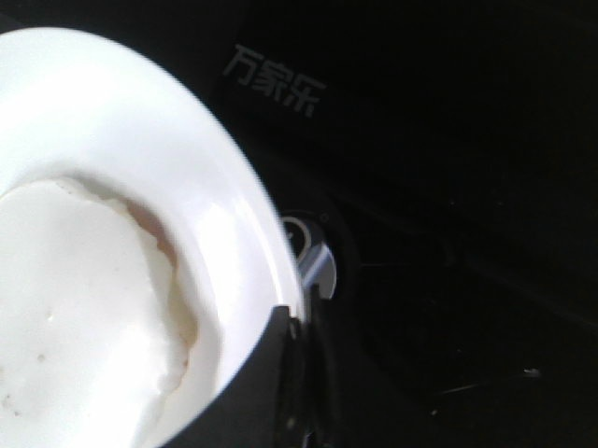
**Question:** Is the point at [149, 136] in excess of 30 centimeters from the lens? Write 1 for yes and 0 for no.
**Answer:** 0

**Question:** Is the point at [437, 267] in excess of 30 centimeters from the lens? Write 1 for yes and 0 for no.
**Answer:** 0

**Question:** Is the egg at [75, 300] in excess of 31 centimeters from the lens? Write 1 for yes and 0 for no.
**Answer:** 0

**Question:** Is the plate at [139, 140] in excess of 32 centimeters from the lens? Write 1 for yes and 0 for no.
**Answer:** 0

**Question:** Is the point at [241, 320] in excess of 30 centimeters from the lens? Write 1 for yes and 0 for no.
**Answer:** 0

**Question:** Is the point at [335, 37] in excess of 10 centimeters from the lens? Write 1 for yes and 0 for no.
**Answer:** 1

